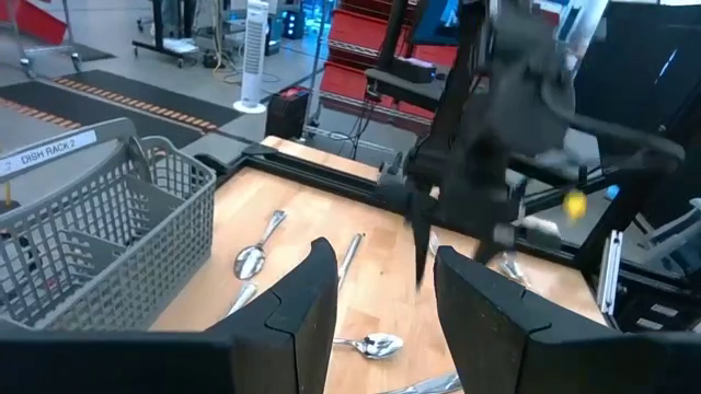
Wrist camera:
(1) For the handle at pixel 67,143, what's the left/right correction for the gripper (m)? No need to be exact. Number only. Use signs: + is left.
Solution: +0.28
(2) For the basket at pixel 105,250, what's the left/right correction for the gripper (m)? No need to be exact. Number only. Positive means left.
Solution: +0.26
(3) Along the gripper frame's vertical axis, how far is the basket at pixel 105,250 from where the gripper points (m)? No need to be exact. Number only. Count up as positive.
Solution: -0.11
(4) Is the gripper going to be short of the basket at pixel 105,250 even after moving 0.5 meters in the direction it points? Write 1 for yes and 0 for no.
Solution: 0
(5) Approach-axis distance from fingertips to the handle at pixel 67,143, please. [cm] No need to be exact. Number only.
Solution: 23
